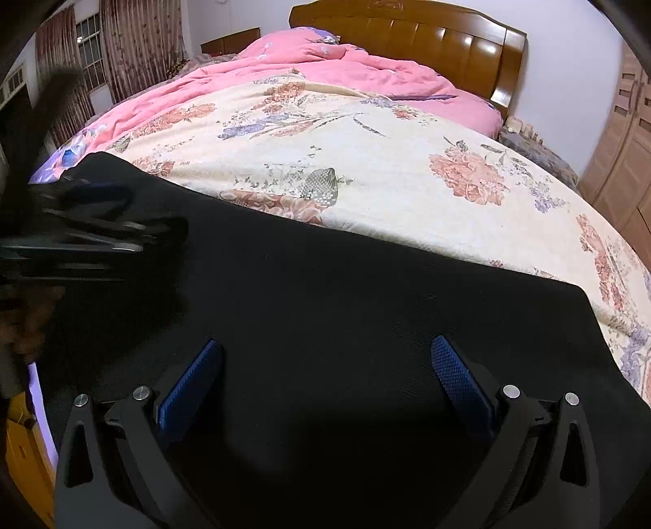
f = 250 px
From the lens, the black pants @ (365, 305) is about 0.124 m away.
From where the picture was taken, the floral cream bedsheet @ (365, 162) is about 0.221 m away.
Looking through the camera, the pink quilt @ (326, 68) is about 0.737 m away.
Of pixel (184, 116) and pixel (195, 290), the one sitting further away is pixel (184, 116).
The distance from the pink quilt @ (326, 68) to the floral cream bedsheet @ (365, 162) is 0.853 m.
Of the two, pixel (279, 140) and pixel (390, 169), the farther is pixel (279, 140).
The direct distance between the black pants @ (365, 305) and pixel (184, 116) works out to 0.438 m.
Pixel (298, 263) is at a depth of 0.138 m.
